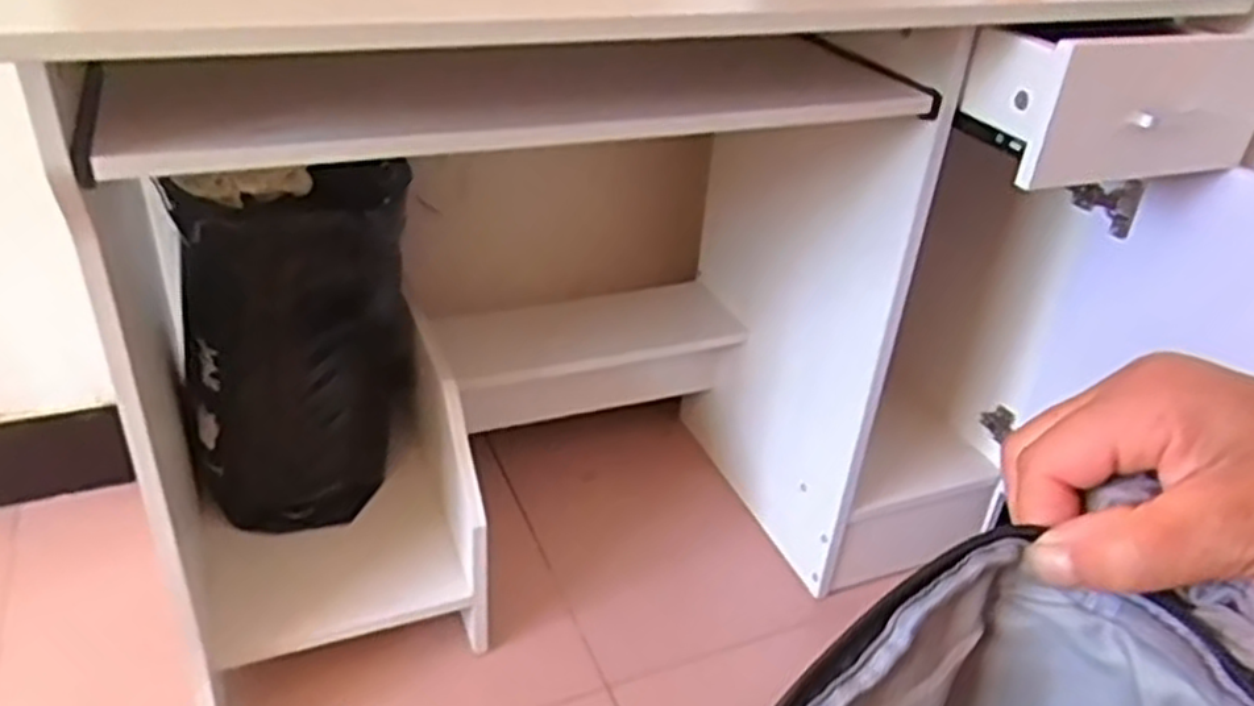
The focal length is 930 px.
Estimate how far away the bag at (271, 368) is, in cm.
98.1
